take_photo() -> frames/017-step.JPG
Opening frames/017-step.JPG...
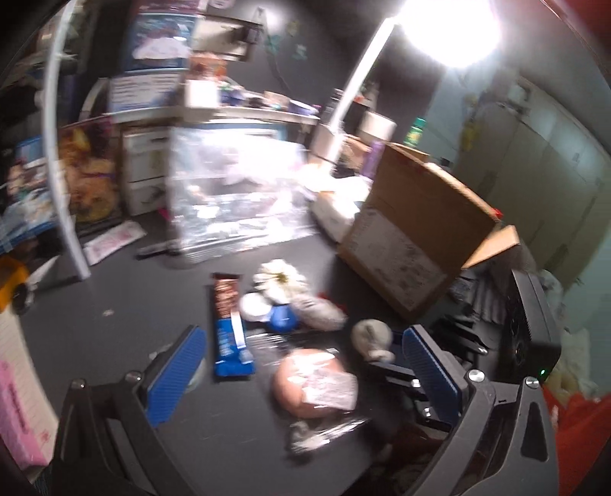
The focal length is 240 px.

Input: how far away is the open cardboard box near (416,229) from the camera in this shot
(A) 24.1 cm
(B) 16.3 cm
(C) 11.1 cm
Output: (A)
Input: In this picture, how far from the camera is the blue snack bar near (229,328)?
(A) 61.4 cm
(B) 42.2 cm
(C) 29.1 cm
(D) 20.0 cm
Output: (D)
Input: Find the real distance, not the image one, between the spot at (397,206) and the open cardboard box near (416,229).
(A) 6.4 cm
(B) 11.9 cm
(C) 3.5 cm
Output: (C)
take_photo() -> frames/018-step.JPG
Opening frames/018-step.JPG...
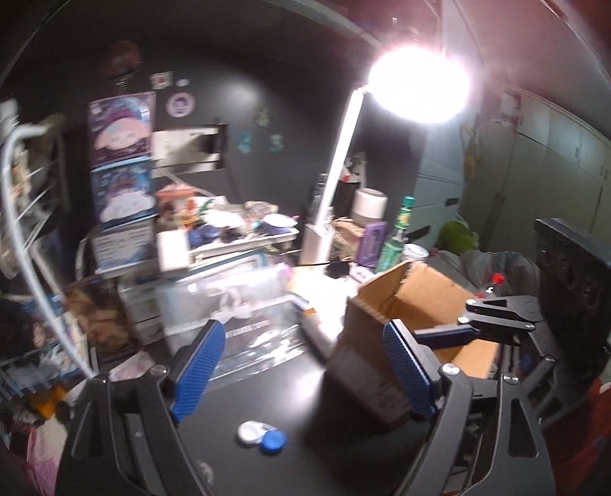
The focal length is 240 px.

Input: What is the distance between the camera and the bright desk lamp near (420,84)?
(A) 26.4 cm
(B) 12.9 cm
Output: (A)
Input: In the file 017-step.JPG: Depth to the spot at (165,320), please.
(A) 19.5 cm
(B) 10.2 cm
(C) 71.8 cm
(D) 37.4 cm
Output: (A)
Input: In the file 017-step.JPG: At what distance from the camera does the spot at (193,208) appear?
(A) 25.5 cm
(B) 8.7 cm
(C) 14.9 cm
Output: (A)
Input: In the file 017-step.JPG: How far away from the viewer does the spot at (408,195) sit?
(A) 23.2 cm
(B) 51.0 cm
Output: (A)
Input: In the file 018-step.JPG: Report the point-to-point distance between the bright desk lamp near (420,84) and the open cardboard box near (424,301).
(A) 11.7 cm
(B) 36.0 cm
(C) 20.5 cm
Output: (B)
